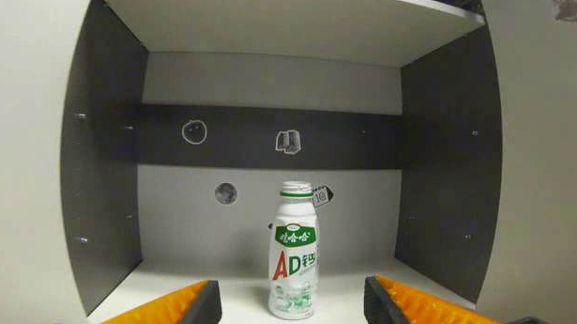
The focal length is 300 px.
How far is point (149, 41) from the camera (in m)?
0.446
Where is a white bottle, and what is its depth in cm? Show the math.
Location: (293, 250)
Edges: (268, 250), (318, 251)
Apparent size = sqrt((318 - 268)**2 + (251 - 250)**2) = 50 px
Real size ~ 6.1 cm
Distance = focal length * real size / apparent size = 300 * 6.1 / 50 = 36.6 cm
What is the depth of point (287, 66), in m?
0.583
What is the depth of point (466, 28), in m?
0.367
